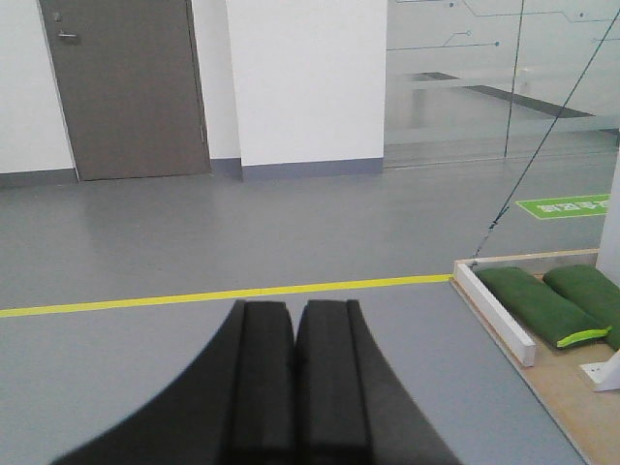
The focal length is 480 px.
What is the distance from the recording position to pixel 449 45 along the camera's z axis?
3072 millimetres

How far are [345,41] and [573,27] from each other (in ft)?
4.938

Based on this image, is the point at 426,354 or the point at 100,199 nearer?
the point at 426,354

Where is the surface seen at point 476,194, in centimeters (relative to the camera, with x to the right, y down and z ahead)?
(102.2, -9.5, 274.5)

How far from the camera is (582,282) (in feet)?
5.405

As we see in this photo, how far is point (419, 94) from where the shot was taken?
3160 millimetres

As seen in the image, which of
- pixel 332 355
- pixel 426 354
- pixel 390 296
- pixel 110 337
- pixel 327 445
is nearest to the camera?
pixel 327 445

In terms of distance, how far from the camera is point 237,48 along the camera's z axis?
2879 mm

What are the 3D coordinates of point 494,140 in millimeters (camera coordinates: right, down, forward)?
(1367, -485, 3336)

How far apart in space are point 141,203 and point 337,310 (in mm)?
2922

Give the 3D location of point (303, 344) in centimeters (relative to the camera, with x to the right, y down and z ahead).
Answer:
(0.1, 2.9, 10.5)

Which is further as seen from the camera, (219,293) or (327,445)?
(219,293)

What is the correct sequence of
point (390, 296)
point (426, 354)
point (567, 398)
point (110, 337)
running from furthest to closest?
1. point (390, 296)
2. point (110, 337)
3. point (426, 354)
4. point (567, 398)

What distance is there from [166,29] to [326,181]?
4.571 ft

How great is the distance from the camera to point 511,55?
313.4 cm

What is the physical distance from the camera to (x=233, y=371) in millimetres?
98

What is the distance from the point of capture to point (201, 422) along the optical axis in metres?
0.081

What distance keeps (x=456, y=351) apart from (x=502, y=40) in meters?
2.364

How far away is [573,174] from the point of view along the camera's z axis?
2.967 meters

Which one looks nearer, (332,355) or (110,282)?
(332,355)

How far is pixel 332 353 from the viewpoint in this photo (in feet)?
0.336

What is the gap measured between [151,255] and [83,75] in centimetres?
154.9

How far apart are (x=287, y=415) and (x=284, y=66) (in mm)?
2994
